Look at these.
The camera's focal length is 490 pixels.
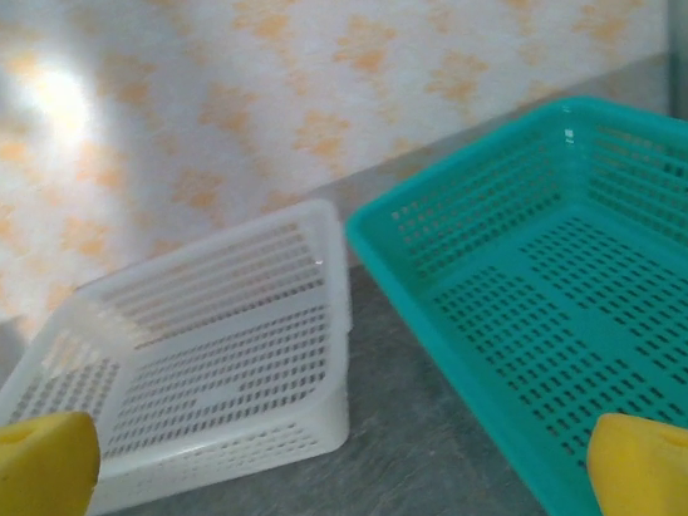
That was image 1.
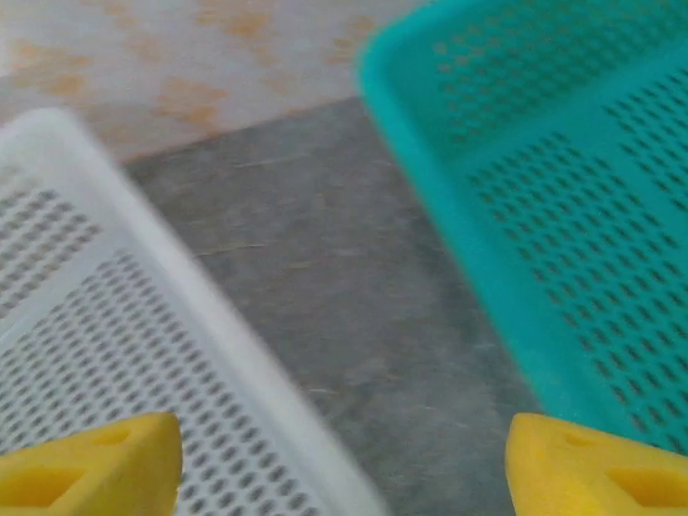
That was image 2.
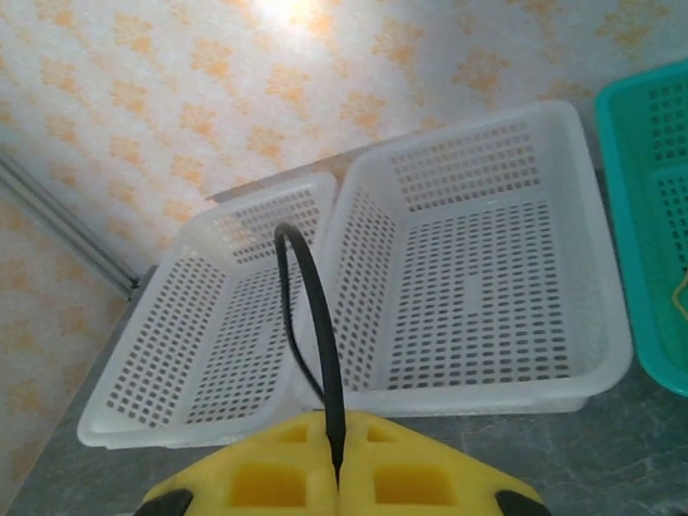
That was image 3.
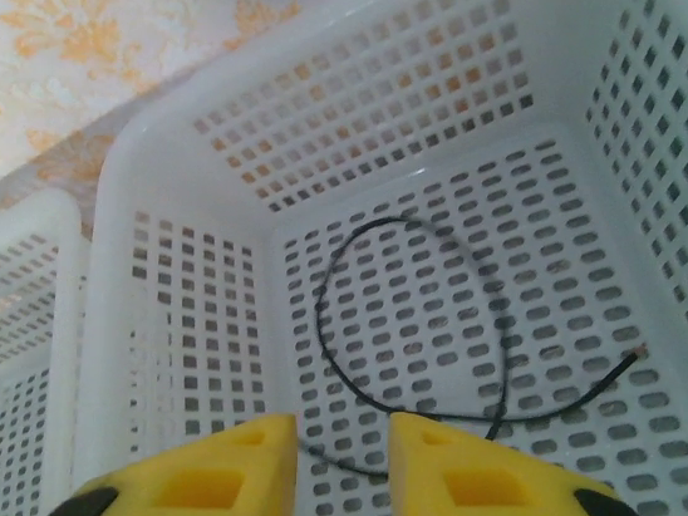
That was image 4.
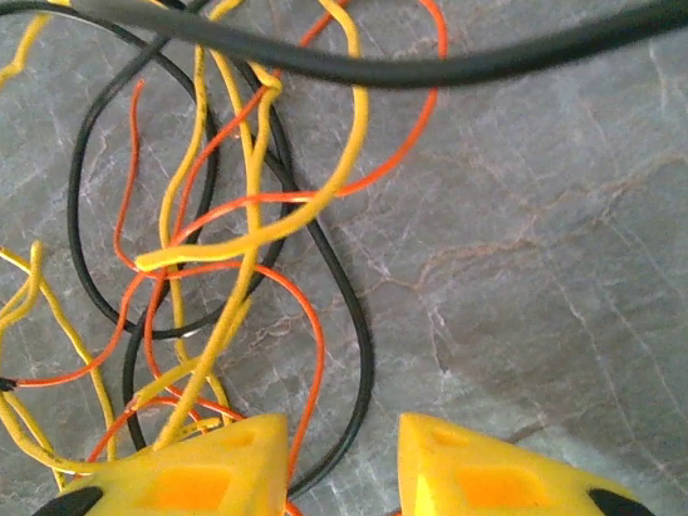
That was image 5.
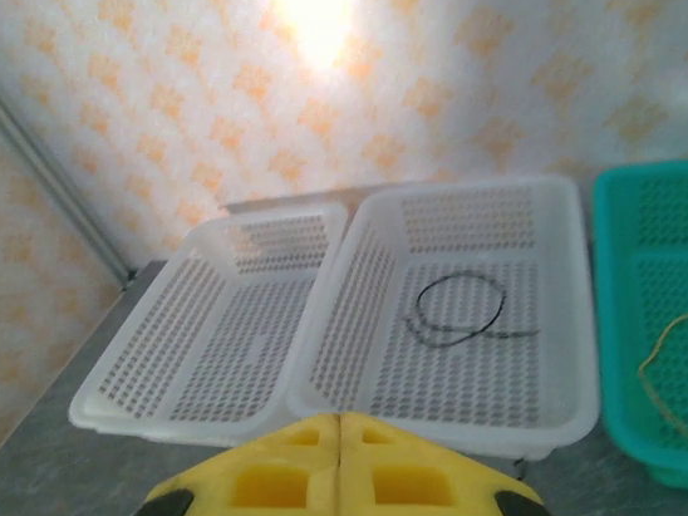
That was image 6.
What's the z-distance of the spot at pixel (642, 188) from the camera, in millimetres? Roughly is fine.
around 543 mm
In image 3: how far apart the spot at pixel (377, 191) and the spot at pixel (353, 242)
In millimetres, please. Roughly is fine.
around 105 mm
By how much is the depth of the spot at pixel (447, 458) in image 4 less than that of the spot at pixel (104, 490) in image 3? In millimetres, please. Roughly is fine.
508 mm
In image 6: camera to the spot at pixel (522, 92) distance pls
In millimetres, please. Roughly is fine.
around 534 mm
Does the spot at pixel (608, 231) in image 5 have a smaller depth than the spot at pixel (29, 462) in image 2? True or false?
false
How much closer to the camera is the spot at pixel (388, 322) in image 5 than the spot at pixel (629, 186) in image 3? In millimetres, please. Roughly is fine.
296 mm
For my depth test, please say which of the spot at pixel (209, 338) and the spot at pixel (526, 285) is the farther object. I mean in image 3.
the spot at pixel (209, 338)
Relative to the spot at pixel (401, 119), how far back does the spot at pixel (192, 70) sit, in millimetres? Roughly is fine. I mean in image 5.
around 31 mm
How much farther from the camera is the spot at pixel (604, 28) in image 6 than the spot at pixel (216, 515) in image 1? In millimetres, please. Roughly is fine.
73 mm
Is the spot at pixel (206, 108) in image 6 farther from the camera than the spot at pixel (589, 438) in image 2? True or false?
true
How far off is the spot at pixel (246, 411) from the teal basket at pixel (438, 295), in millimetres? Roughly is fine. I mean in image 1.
around 214 mm
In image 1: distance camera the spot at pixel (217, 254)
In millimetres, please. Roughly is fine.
around 540 mm
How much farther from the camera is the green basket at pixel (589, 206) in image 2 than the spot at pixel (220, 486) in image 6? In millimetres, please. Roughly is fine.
231 mm
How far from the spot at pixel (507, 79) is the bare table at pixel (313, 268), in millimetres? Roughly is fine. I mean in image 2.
around 171 mm
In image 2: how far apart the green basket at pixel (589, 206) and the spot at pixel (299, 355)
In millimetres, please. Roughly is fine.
around 200 mm
